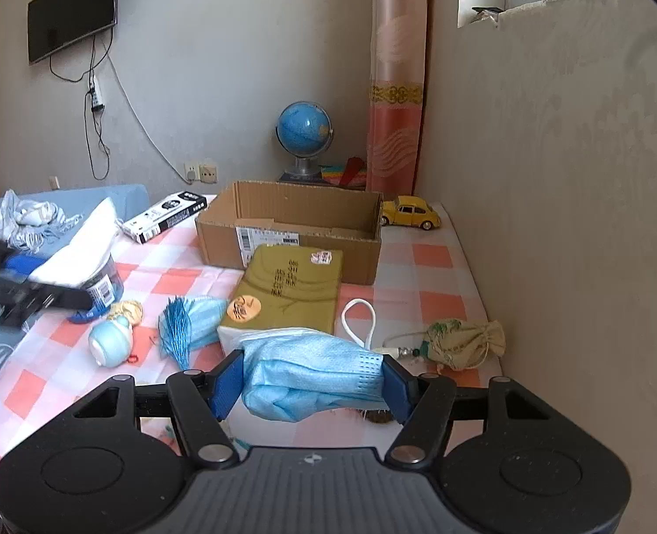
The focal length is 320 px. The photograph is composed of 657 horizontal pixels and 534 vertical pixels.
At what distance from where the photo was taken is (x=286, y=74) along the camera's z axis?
3.746ft

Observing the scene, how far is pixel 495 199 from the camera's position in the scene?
14.40 inches

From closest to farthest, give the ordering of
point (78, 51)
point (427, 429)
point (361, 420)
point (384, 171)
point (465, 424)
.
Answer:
point (427, 429) → point (465, 424) → point (361, 420) → point (384, 171) → point (78, 51)

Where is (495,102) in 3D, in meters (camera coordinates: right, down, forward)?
(0.223, -0.220, 0.355)

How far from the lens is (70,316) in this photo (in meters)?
0.310

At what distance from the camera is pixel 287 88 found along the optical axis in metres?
1.177

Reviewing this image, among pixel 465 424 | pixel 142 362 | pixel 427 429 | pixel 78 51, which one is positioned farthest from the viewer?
pixel 78 51

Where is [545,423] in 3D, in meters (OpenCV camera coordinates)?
(0.052, 0.036, 0.058)

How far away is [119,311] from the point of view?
1.011 ft

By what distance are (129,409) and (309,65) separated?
134.1 cm

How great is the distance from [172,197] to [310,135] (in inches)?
26.45

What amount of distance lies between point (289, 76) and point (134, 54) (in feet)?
2.516

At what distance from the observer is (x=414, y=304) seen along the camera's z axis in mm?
365

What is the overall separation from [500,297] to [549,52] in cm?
26.8

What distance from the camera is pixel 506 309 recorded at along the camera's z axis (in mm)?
310

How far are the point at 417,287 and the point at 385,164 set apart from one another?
61.3cm

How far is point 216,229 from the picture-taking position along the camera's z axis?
375mm

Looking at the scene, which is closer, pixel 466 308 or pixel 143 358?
pixel 143 358

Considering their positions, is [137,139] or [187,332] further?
[137,139]

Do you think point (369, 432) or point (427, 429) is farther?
point (369, 432)

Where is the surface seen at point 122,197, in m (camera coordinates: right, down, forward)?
(-0.617, -0.218, 0.829)

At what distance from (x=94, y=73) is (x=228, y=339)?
1720 mm

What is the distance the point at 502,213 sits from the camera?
34.4 cm
